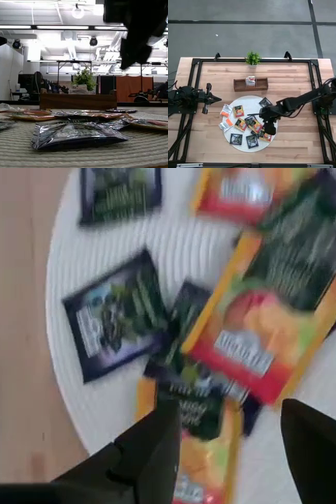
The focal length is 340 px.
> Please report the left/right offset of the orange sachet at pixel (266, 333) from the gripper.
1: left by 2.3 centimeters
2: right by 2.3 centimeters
2
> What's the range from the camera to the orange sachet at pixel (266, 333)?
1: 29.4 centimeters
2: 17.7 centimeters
2
